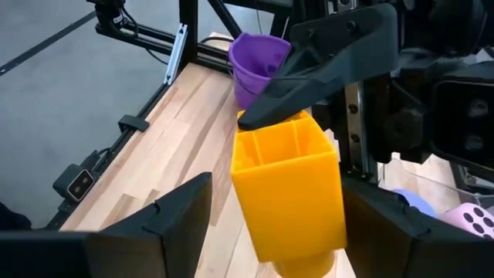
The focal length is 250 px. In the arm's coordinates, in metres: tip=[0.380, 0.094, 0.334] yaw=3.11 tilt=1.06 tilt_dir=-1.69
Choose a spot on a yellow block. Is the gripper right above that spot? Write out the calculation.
Yellow block: at (283, 171)
Spot straight below the gripper: below the picture
Error right in the picture ≈ -0.005 m
Error up in the picture ≈ -0.016 m (measured parallel to the ground, though from here the point appears above the landing spot)
Picture right, in the arm's axes = (cos(yaw), sin(yaw)) = (cos(3.11), sin(3.11)) = (-1.000, 0.032)
Picture up, in the arm's axes = (-sin(yaw), cos(yaw)) = (-0.032, -1.000)
Move = error right · picture right + error up · picture up = -0.005 · (-1.000, 0.032) + (-0.016) · (-0.032, -1.000) = (0.006, 0.016) m
Goal = tip + move = (0.380, 0.094) + (0.006, 0.016) = (0.386, 0.110) m
Distance to move = √(0.006² + 0.016²) = 0.017 m
Lined up (within 0.02 m)? 0.017 < 0.02, so yes
